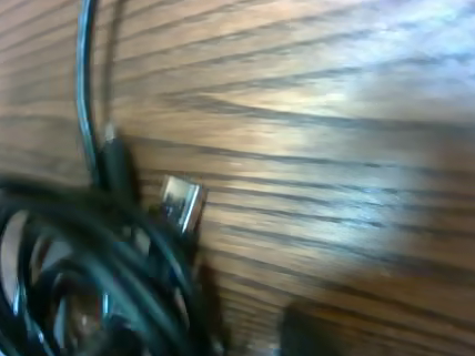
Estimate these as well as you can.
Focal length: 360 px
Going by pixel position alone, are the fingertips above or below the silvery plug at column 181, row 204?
Below.

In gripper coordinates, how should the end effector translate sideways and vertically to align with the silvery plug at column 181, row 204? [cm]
1.1 centimetres left; 2.1 centimetres up.

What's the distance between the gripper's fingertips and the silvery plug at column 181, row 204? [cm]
Approx. 3.7 centimetres.

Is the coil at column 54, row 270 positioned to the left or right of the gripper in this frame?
Left.

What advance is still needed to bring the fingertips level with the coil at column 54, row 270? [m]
Approx. 0.038 metres.

